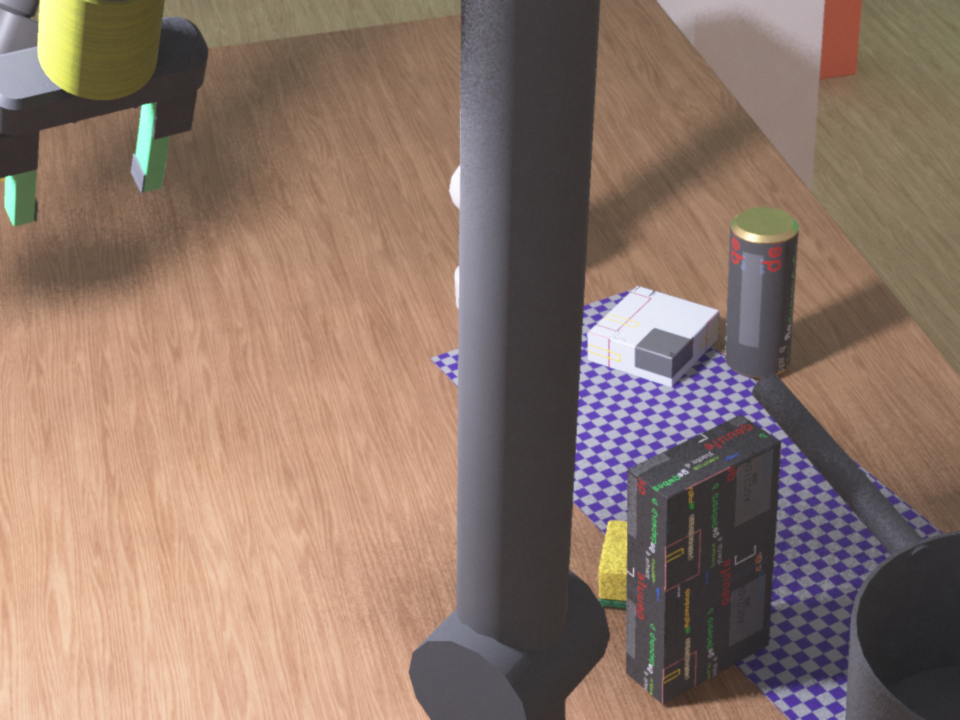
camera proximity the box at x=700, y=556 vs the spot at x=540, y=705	The spot at x=540, y=705.
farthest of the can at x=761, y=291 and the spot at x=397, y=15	The spot at x=397, y=15.
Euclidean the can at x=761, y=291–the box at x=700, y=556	0.36 m.
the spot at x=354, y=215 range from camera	1.81 m.
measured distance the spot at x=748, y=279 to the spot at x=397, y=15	2.64 m.
